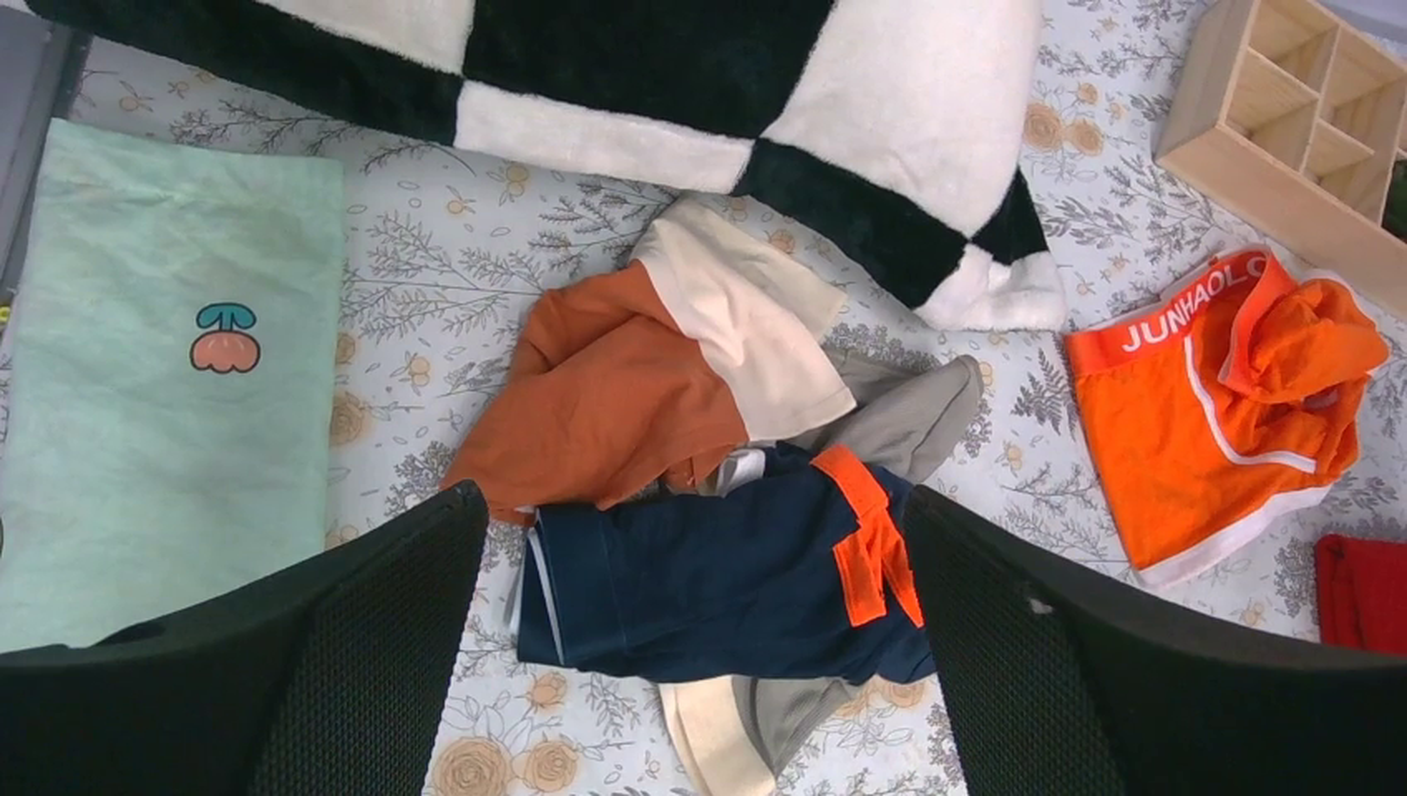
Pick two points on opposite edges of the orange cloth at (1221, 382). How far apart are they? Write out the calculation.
Physical size ≈ 17.2 cm
Endpoints: (1175, 293), (1288, 511)
Apparent size = √((1288 − 1175)² + (511 − 293)²) = 246 px
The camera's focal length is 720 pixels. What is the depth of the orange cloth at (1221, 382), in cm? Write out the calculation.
Depth = focal length × physical size ÷ apparent size = 720 × 17.2 ÷ 246 = 50.3 cm
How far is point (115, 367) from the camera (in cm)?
35.3
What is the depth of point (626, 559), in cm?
37.6
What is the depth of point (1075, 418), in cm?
50.0
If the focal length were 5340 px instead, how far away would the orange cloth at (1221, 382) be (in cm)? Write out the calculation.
Depth = focal length × physical size ÷ apparent size = 5340 × 17.2 ÷ 246 = 373.4 cm
